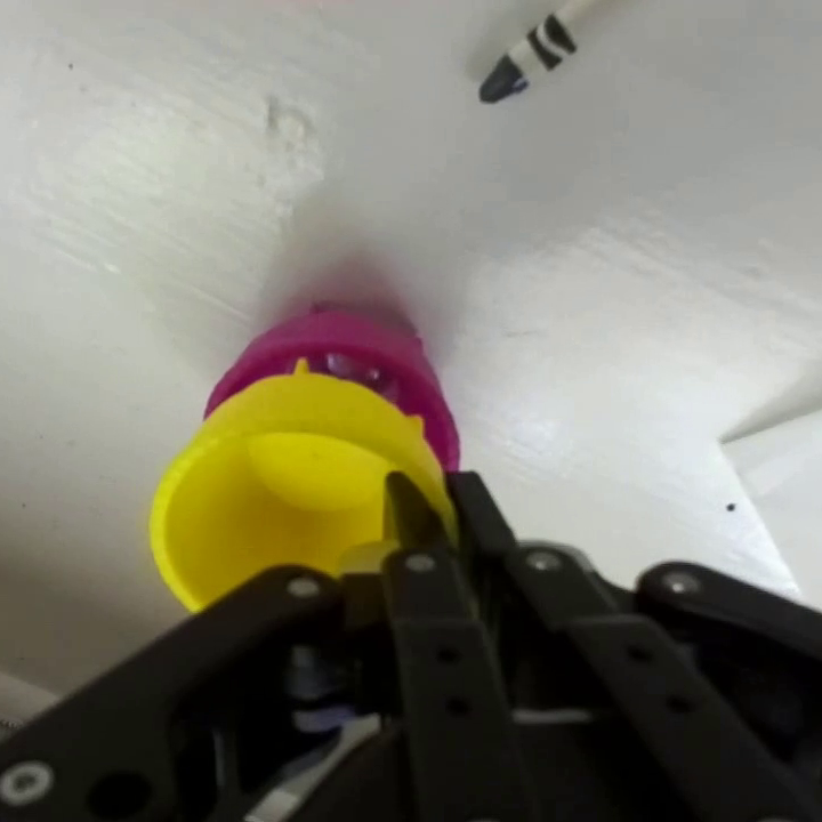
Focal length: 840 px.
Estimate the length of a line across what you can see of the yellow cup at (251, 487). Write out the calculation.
Physical size ≈ 5.5 cm
Edge pixels: (151, 518), (422, 435)
Apparent size = √((422 - 151)² + (518 - 435)²) = 283 px
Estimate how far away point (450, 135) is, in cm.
17.6
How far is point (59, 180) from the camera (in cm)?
19.7
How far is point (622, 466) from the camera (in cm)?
21.4
